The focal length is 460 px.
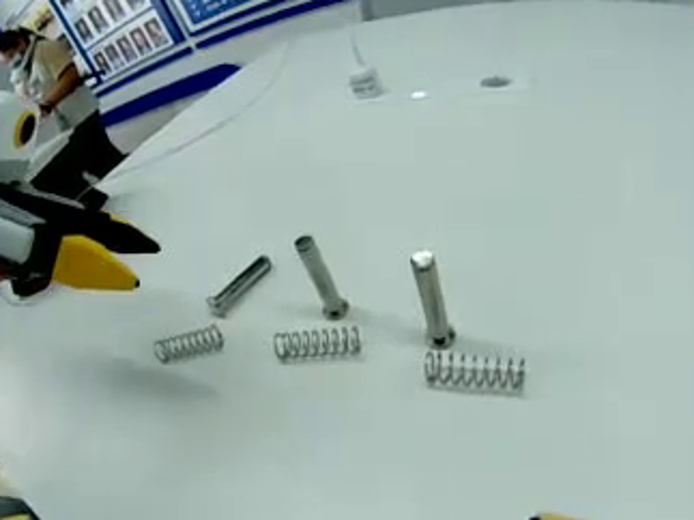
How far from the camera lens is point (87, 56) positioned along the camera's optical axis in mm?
3005

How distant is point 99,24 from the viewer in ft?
8.974

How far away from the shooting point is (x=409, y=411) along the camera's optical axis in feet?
0.711

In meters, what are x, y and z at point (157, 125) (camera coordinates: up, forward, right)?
(1.132, 3.343, -1.495)

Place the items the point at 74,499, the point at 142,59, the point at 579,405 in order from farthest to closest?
the point at 142,59
the point at 74,499
the point at 579,405

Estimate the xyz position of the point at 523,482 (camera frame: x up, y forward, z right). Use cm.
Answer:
(-9.3, 16.9, 8.0)

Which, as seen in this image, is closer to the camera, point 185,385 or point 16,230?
point 16,230

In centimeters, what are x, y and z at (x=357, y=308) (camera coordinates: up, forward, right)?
(-3.1, 28.6, 0.7)

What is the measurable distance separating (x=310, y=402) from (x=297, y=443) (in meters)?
0.026

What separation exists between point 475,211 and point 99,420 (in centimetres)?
31.6

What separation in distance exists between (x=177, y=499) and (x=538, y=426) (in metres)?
0.192

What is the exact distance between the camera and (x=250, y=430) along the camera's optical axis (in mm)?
236

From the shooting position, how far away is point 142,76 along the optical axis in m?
3.004

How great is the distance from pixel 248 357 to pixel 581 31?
73.0cm

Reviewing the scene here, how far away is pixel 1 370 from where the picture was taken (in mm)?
381

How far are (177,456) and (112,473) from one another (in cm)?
5.2

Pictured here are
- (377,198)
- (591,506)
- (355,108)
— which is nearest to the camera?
(591,506)

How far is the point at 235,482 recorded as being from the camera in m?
0.211

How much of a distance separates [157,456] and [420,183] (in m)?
0.291

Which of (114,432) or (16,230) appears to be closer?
(16,230)

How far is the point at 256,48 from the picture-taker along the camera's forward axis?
255.2cm

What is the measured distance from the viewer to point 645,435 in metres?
0.163

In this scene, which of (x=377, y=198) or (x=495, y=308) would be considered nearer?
(x=495, y=308)
